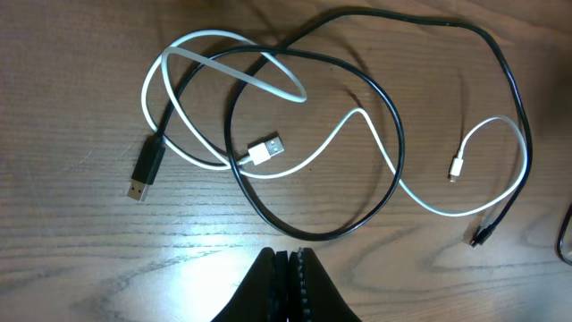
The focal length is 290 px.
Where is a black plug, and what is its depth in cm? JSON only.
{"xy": [152, 152], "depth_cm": 19.6}
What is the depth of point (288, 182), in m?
0.240
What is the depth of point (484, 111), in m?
0.290
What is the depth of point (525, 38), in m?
0.287
